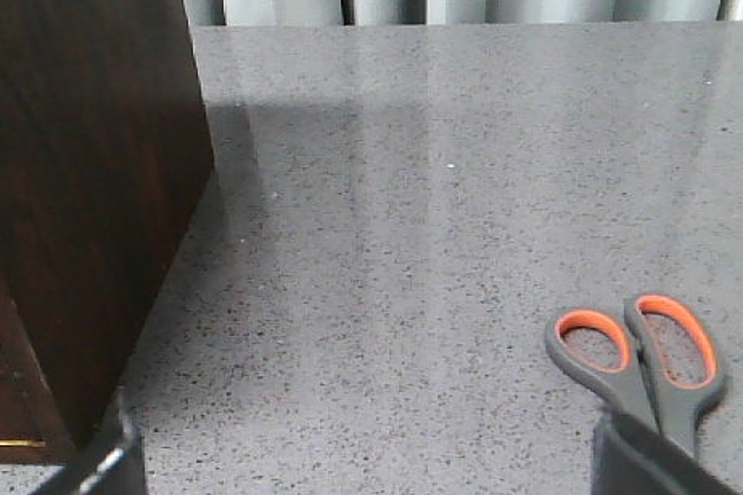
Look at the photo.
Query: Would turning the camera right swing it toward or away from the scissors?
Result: toward
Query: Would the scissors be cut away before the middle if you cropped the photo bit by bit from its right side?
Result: yes
